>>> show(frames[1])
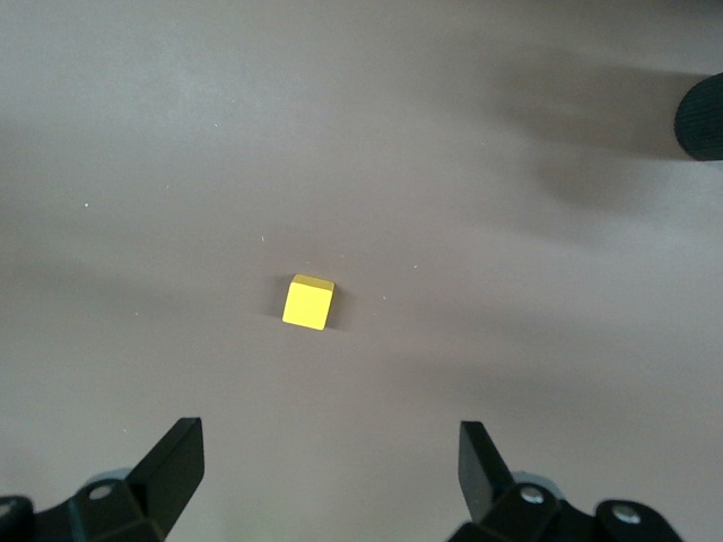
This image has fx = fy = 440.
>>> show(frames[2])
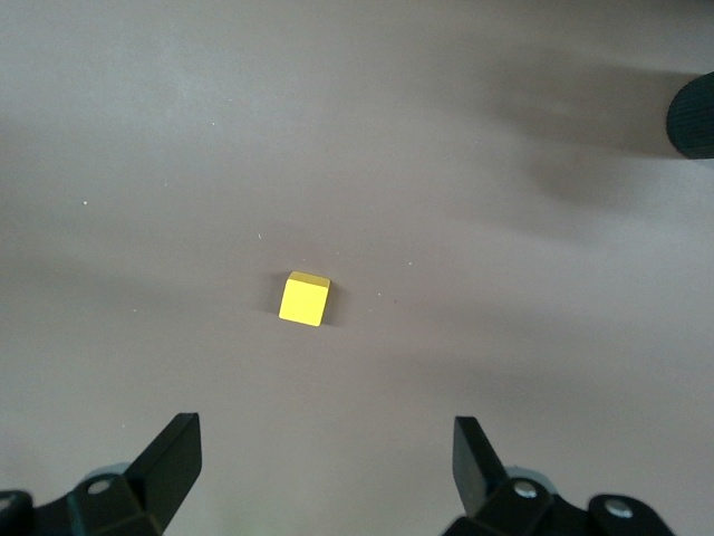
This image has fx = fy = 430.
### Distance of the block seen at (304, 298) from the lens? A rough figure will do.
approximately 51 centimeters

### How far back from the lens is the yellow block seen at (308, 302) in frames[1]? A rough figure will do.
approximately 51 centimeters

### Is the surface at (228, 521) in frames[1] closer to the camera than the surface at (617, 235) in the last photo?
no

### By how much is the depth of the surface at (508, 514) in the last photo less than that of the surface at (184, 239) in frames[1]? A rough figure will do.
45 centimeters

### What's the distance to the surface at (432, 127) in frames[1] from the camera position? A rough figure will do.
approximately 51 centimeters

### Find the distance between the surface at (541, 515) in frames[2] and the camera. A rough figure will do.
approximately 10 centimeters

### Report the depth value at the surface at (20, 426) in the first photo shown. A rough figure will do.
approximately 60 centimeters

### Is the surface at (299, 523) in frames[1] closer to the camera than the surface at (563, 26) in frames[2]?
no

